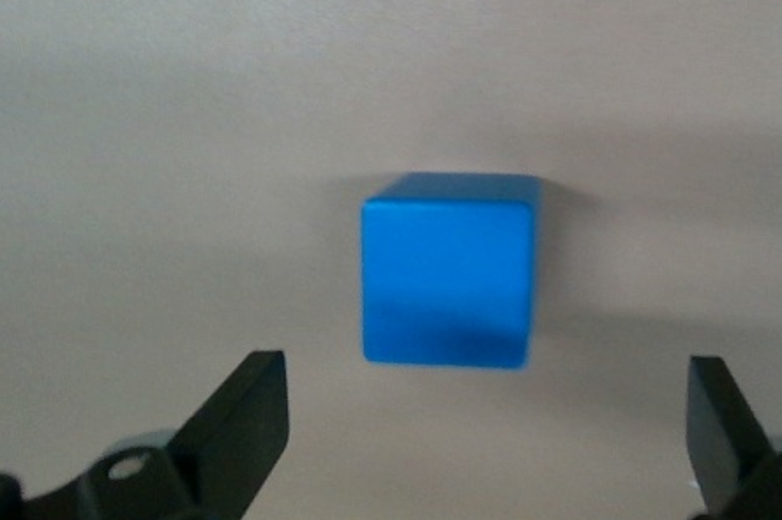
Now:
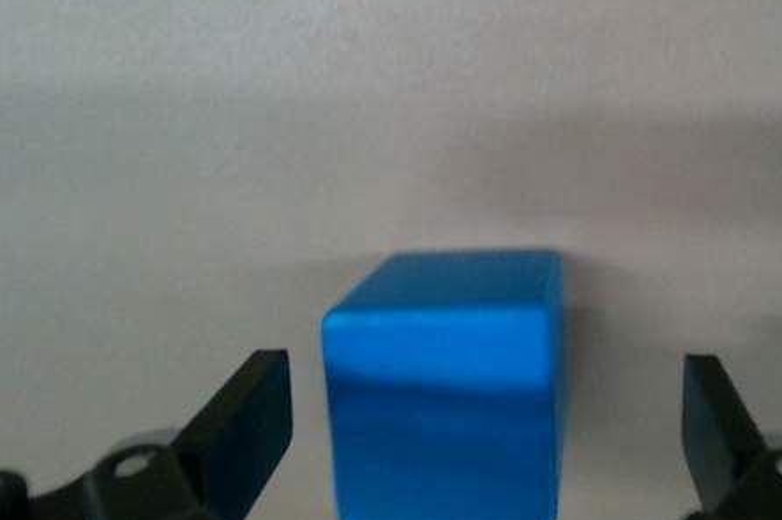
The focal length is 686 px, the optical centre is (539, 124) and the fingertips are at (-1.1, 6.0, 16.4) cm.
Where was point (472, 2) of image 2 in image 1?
out of view
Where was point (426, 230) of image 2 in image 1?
[435, 155]
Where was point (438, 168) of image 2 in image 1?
[449, 107]
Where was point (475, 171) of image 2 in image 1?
[478, 112]
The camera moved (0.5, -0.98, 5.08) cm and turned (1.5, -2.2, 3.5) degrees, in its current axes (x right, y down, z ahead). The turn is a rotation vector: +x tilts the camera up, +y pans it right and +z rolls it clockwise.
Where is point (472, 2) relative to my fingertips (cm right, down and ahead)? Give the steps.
Same point in image 1: out of view, so can't triangulate
Estimated depth ≈ 18.3 cm
Right of the camera = (x - centre x) · depth / focal length = (472 - 539) · 18.3 / 686 = -1.8 cm
Down from the camera = (y - centre y) · depth / focal length = (2 - 124) · 18.3 / 686 = -3.3 cm
Offset = (right, down, depth) - fingertips = (-1.8, -3.3, 18.3) - (-1.1, 6.0, 16.4) = (-0.7, -9.3, 1.9) cm
If I closed now, would that point be between the fingertips? no
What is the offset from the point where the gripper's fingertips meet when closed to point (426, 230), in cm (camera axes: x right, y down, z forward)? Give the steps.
Same point in image 1: (435, 155)
Lens distortion: small
Without the rotation = (435, 155) rotated by (-1.5, 2.2, -3.5) degrees = (464, 178)
Shift in y = 178 - 230 = -52 px
Pixels from centre = 178 - 124 = 54 px
Depth = (focal length · move down - pixels from centre · move ahead) / shift = (686 · (-0.98) - 54 · 5.08) / (-52) = (-672.28 - 274.32) / (-52) = -946.6 / (-52) = 18.2 cm
Right of the camera = (x - centre x) · depth / focal length = (426 - 539) · 18.2 / 686 = -3.0 cm
Down from the camera = (y - centre y) · depth / focal length = (230 - 124) · 18.2 / 686 = 2.8 cm
Offset = (right, down, depth) - fingertips = (-3.0, 2.8, 18.2) - (-1.1, 6.0, 16.4) = (-1.9, -3.2, 1.8) cm
If I closed now, would that point be between the fingertips? no
